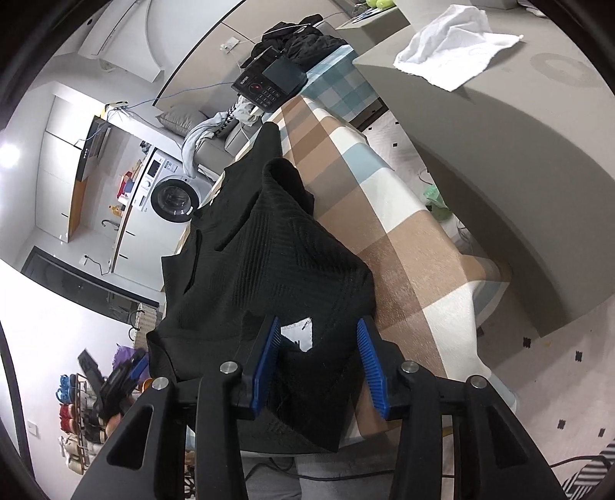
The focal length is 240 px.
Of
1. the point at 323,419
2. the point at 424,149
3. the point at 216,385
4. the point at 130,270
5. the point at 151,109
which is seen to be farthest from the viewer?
the point at 130,270

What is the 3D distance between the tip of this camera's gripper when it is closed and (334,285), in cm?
5.5

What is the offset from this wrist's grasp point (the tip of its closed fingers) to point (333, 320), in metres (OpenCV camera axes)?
(0.010, 0.004, 0.037)

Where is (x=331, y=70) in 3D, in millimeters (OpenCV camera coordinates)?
(64, -852, 767)

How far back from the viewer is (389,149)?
860mm

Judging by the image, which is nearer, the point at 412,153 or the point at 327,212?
the point at 327,212

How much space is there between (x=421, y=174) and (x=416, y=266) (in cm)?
70.3

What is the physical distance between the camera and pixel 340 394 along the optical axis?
132mm

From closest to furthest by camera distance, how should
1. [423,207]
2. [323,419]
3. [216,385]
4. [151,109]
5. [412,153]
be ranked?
[216,385], [323,419], [423,207], [412,153], [151,109]

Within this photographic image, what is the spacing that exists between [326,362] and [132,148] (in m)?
3.000

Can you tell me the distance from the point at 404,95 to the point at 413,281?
8.49 inches

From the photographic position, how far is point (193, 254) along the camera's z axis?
1.636 feet

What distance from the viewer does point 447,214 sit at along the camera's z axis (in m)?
0.581

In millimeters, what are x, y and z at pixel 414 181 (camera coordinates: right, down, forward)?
(332, -284, 718)

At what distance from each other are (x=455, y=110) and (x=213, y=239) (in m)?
0.451

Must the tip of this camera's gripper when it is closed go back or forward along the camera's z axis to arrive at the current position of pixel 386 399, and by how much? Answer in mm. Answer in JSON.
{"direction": "back", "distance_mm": 63}

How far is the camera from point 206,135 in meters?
1.560

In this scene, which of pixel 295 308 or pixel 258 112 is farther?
pixel 258 112

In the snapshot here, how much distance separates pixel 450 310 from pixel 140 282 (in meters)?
3.511

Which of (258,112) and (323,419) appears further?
(258,112)

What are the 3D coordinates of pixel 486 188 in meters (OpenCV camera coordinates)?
(0.188, -0.085, 0.201)

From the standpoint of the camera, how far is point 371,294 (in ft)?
0.530

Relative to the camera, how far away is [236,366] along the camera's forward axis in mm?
76

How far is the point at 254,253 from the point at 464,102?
0.830 feet

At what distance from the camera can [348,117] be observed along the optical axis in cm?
96.3

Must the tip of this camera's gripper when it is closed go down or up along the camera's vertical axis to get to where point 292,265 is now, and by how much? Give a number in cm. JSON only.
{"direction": "up", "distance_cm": 3.6}

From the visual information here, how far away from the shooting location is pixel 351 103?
90.8 cm
